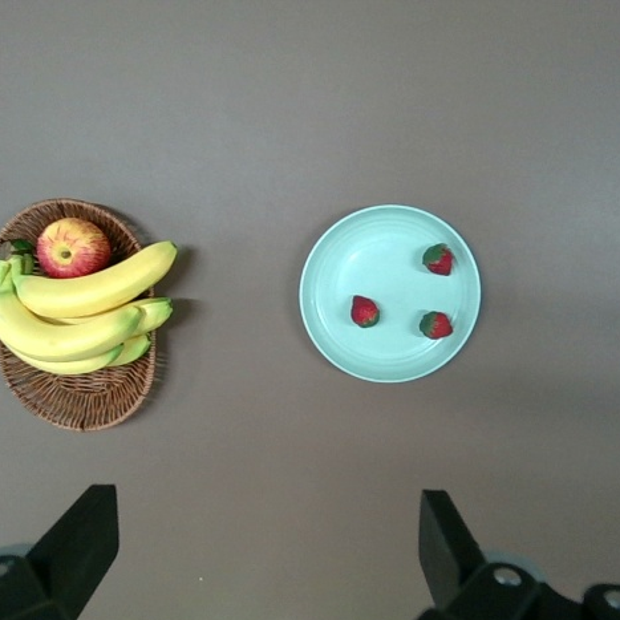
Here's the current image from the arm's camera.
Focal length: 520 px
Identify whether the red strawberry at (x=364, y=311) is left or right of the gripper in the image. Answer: Going by the photo, right.
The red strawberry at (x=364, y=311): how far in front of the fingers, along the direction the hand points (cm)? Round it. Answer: About 41 cm, forward only.
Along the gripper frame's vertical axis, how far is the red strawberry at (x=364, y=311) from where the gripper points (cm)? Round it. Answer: The red strawberry at (x=364, y=311) is 4 cm up.
